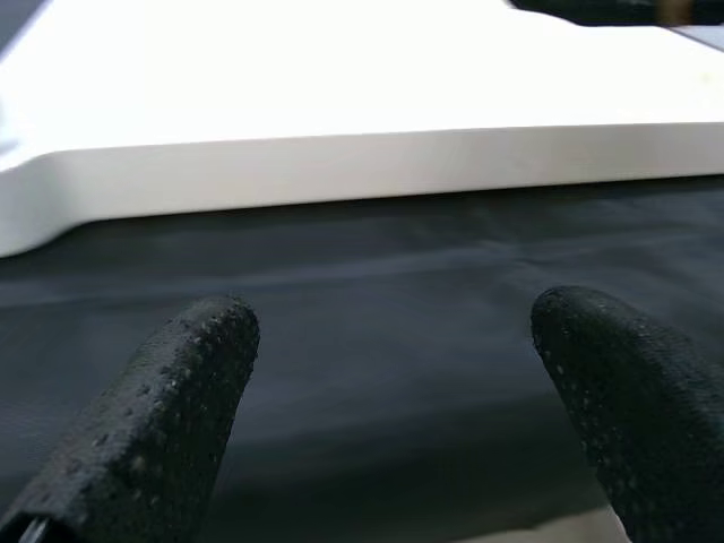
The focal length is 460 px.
Operator: If I'm looking through this camera, how far away is the spot at (250, 325)?
[A] 17 millimetres
[B] 30 millimetres
[C] 54 millimetres
[D] 96 millimetres
Robot: [D]
Operator: Find the real distance, not the image one, between the spot at (595, 382) and the spot at (536, 199).
[A] 432 millimetres
[B] 640 millimetres
[C] 291 millimetres
[D] 197 millimetres
Robot: [D]
Operator: How far off is the spot at (536, 199) from whoever took this picture?
[A] 258 millimetres
[B] 450 millimetres
Robot: [A]
